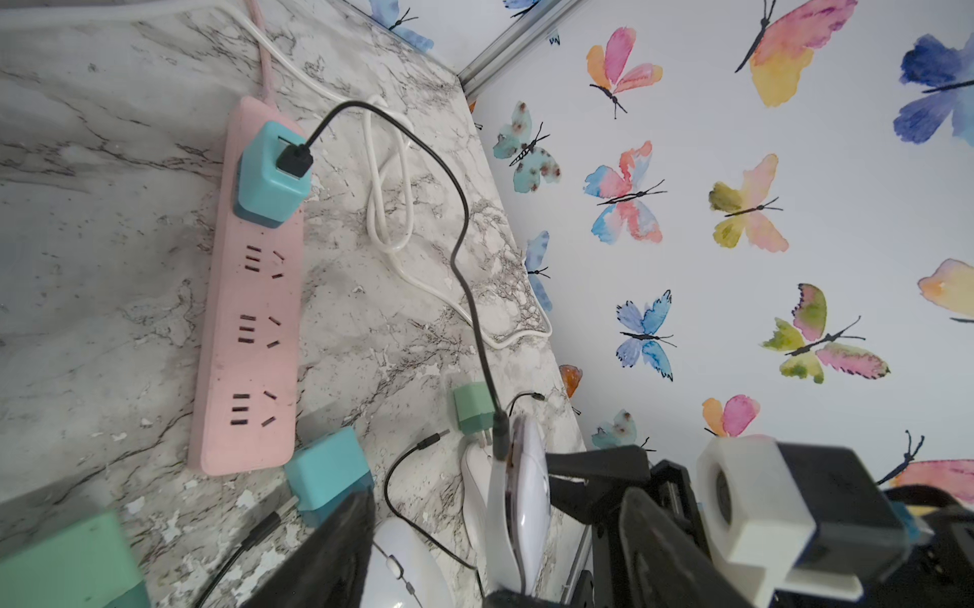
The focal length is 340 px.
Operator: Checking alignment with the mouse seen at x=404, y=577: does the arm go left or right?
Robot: left
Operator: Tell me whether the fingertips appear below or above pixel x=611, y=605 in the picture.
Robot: above
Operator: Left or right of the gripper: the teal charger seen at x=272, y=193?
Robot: left
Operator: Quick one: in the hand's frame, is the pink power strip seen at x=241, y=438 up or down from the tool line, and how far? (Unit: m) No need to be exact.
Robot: 0.05 m down
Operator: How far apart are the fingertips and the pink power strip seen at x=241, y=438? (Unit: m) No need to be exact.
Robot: 0.16 m
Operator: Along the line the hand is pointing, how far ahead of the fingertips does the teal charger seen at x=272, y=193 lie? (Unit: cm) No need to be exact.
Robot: 14 cm
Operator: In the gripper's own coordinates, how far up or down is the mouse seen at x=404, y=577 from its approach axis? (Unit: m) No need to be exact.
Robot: 0.18 m down
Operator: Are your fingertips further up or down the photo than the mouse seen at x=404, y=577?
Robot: up
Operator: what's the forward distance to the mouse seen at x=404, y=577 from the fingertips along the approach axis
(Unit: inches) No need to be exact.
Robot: 3 in
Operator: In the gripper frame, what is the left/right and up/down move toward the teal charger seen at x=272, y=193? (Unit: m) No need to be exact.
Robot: 0.12 m left, 0.06 m up
